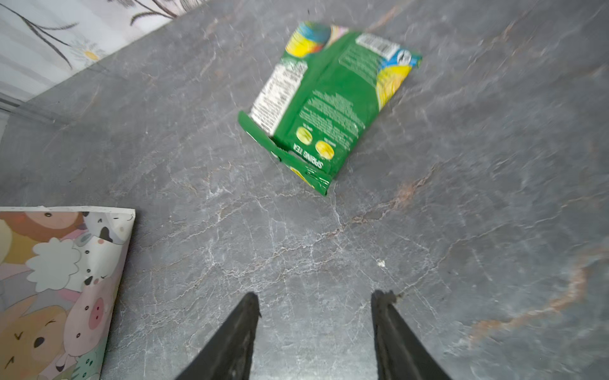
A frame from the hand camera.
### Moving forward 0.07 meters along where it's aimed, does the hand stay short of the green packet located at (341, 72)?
Yep.

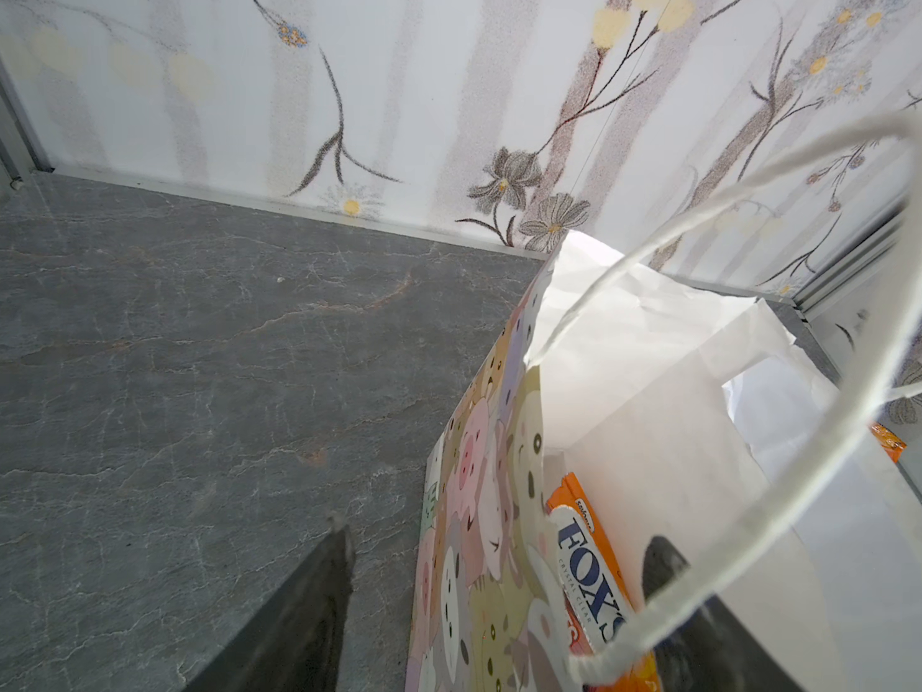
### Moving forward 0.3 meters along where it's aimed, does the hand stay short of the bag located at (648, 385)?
Nope.

